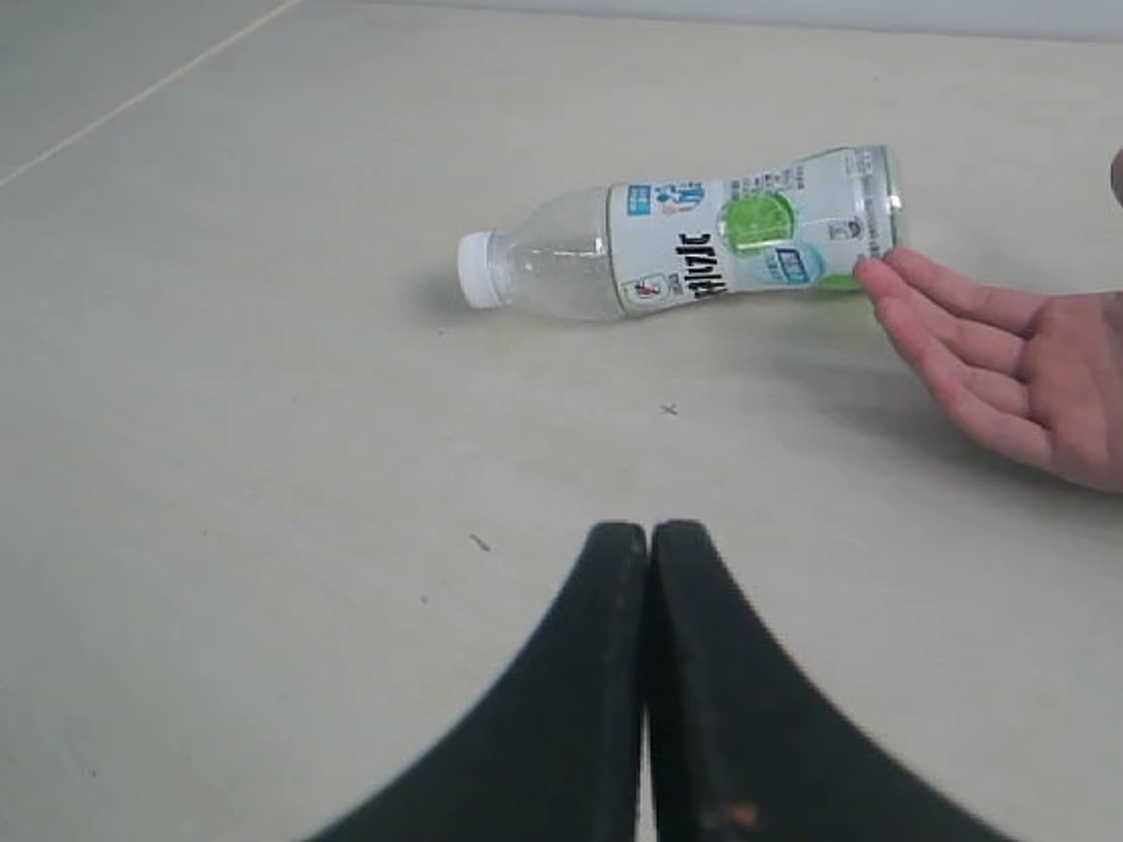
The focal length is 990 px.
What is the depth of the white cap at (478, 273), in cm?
53.4
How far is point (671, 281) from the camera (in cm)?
49.0
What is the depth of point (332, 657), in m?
0.407
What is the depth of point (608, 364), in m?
0.506
